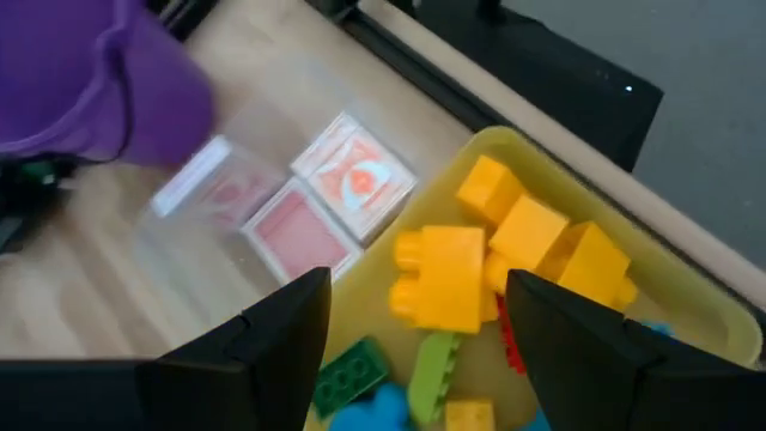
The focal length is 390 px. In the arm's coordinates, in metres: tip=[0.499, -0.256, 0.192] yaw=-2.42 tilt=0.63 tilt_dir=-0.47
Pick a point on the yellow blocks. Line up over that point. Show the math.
Yellow blocks: pixel (455, 274)
Where the gripper would land: (458, 293)
Offset right in the picture ~ -0.001 m
Offset up in the picture ~ 0.011 m
Picture right, in the arm's axes = (cos(yaw), sin(yaw)) = (cos(-2.42), sin(-2.42)) = (-0.751, -0.661)
Picture up, in the arm's axes = (-sin(yaw), cos(yaw)) = (0.661, -0.751)
Move = offset right * picture right + offset up * picture up = -0.001 * (-0.751, -0.661) + 0.011 * (0.661, -0.751) = (0.008, -0.008) m
Target = tip + move = (0.499, -0.256) + (0.008, -0.008) = (0.507, -0.264) m
Distance to move = sqrt(0.008**2 + (-0.008)**2) = 0.011 m
Already lined up (within 0.02 m)? 0.011 < 0.02, so yes
